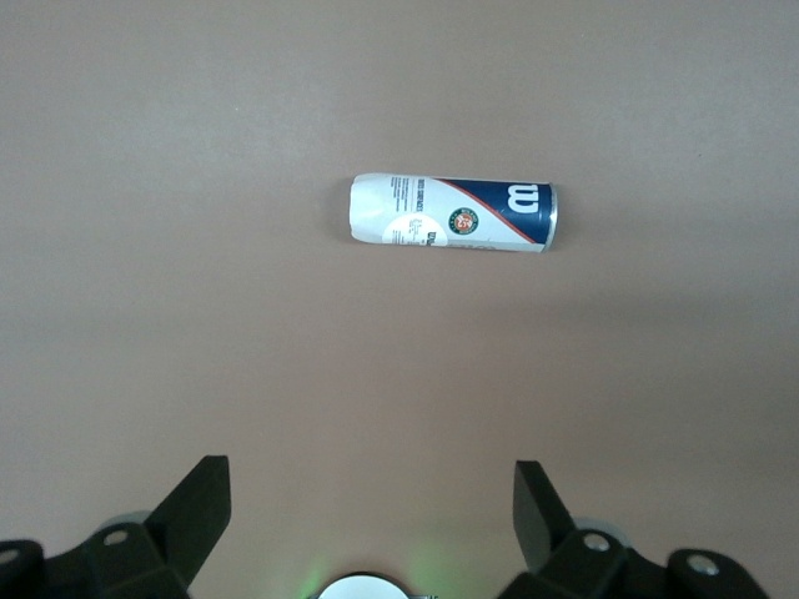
**how much do we translate the arm in the plane normal to the approach direction to target the can at (395, 209)
(in mm)**
1 to the right; 131 up

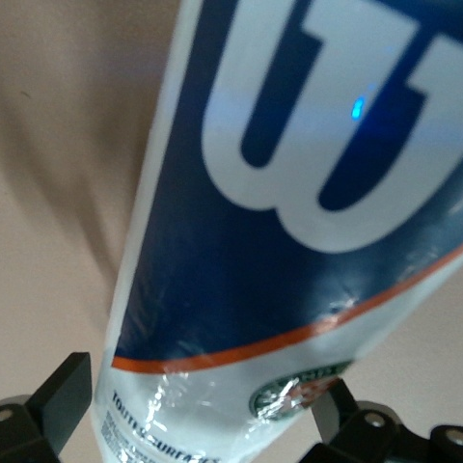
**how much do we translate the arm in the plane normal to the approach direction to target the can at (339, 151)
(in mm)**
44 to the right; 91 up

